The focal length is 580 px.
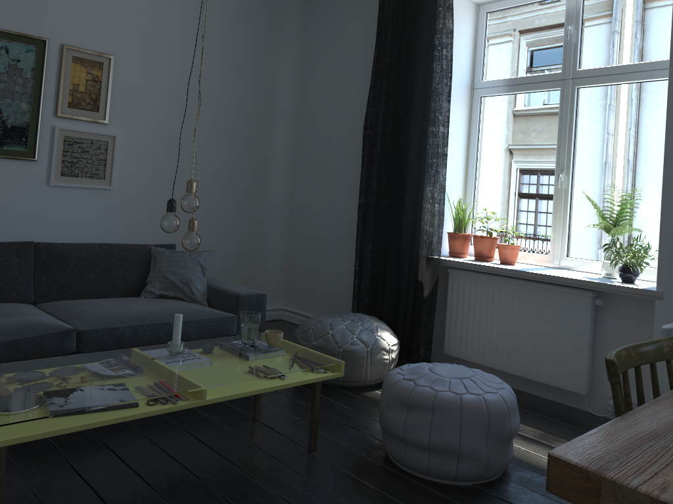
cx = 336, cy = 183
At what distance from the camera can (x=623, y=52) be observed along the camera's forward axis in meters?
3.74

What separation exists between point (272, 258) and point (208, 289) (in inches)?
54.2

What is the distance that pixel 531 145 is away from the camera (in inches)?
164

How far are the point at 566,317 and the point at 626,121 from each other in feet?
4.33

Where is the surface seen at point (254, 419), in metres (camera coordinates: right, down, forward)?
(-0.40, 1.17, 2.85)

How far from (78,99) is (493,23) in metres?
3.11

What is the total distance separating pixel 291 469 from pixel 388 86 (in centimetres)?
282

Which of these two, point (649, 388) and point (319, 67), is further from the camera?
point (319, 67)

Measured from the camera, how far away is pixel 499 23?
443 cm

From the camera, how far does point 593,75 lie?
12.7 feet

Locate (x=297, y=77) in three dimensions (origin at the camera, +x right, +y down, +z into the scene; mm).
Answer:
(-360, -978, 5333)

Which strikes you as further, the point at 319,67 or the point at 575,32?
the point at 319,67

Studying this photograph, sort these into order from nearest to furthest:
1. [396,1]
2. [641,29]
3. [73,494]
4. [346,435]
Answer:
[73,494], [346,435], [641,29], [396,1]

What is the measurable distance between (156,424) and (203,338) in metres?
0.73

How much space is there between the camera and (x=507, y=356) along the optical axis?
12.0 feet

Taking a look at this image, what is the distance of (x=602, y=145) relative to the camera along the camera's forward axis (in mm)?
3792

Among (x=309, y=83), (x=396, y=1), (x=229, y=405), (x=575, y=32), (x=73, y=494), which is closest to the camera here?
(x=73, y=494)

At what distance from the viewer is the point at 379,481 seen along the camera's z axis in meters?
2.32

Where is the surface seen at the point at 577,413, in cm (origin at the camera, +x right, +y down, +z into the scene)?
(138, 132, 331)

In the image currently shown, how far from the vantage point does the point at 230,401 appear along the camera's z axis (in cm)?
308

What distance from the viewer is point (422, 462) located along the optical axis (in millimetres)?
2345

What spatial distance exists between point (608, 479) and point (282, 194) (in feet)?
14.7

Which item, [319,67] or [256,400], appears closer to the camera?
[256,400]
